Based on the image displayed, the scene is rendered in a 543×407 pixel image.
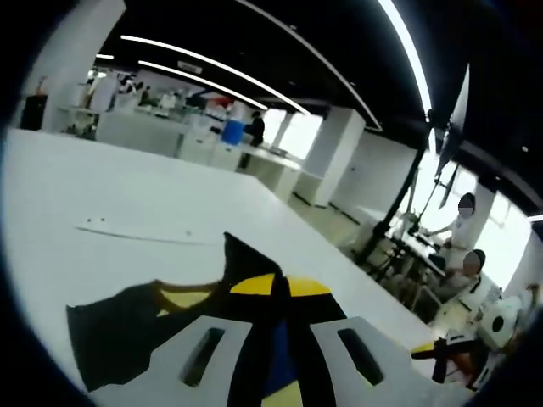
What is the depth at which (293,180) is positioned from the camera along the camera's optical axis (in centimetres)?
316.1

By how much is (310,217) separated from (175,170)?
2902 millimetres

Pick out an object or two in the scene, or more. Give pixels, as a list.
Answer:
- sleeve (119, 326)

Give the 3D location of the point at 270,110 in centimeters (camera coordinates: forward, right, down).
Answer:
(595.1, -31.1, -326.2)

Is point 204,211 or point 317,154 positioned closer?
point 204,211

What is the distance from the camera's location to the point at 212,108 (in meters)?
4.850

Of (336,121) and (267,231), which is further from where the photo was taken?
(336,121)

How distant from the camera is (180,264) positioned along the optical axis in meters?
0.263

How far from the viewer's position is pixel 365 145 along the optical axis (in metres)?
4.251

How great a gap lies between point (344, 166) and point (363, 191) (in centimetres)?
80.8

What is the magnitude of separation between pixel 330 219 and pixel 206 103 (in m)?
5.064

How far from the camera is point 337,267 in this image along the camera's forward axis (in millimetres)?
471

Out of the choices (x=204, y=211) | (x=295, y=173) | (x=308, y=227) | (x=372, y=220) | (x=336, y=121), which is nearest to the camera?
(x=204, y=211)

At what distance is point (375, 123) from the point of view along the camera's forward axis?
142.96 inches

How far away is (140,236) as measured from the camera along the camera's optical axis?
10.26 inches

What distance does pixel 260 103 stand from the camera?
5766 millimetres

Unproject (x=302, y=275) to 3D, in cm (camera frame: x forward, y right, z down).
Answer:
(38.4, 5.4, 16.9)

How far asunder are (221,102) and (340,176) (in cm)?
444.1
